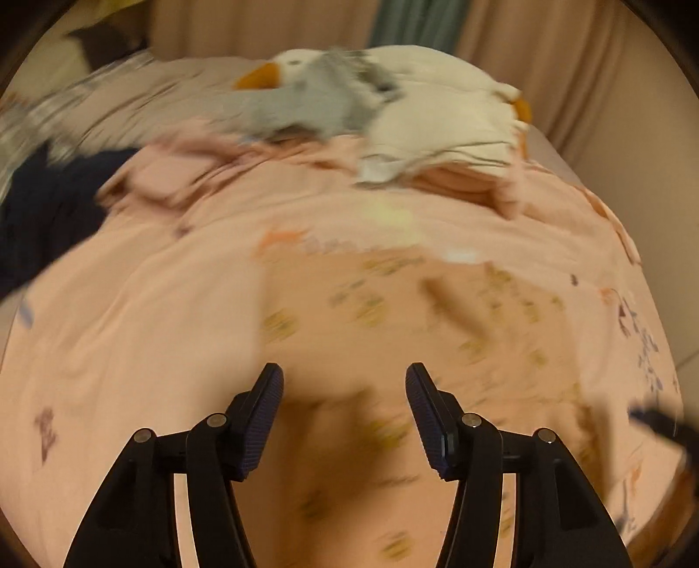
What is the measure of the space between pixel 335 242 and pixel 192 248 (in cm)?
16.0

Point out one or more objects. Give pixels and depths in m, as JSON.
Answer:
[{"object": "orange beak", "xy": [264, 77], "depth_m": 0.439}]

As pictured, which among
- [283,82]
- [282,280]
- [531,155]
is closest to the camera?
[282,280]

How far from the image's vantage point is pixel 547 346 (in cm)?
26.6

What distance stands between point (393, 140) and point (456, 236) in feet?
0.578

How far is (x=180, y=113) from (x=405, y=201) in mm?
465

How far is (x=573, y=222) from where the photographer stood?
0.450 metres

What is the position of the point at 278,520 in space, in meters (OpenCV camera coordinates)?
(-0.050, 0.156, 0.138)

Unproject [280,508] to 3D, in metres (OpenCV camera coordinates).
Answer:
(-0.048, 0.147, 0.144)

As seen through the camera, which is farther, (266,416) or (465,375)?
(465,375)

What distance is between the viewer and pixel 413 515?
0.493 ft

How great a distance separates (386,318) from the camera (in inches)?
10.06

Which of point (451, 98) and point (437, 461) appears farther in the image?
point (451, 98)

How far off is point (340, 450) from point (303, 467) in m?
0.031

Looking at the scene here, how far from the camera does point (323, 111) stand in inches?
14.00

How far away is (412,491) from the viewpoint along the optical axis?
0.534 feet

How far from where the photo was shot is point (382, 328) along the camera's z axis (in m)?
0.248

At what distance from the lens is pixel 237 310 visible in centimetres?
23.0
